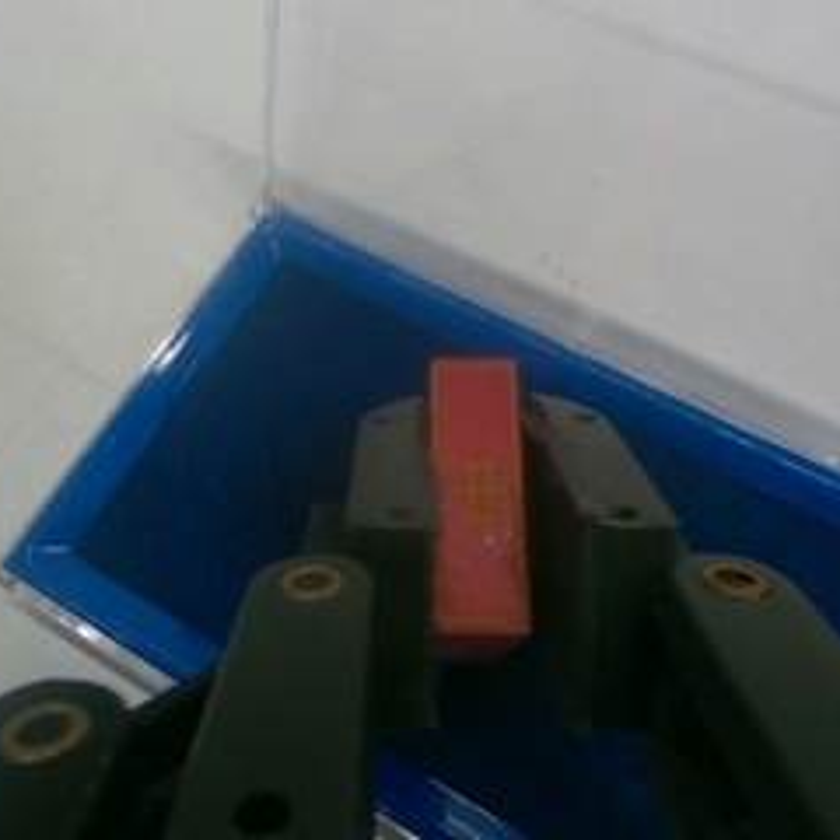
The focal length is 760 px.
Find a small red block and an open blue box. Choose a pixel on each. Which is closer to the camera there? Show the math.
Small red block: at (474, 526), depth: about 9.0 cm
Open blue box: at (197, 435), depth: about 13.5 cm
Comparison: 9.0 < 13.5
Answer: small red block
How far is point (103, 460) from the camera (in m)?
0.132
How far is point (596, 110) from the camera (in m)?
0.179
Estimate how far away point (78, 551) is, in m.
0.127
